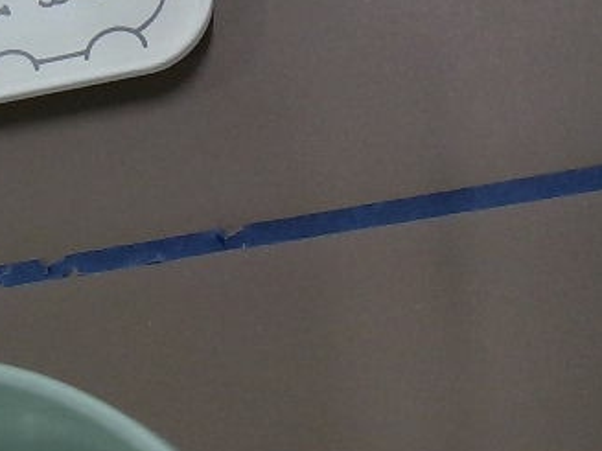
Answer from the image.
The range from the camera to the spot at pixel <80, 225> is 36.6 centimetres.
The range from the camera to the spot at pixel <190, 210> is 36.2 centimetres.
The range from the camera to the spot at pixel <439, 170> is 35.4 centimetres.
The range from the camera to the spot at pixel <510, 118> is 35.3 centimetres.
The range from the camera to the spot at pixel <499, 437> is 34.0 centimetres.
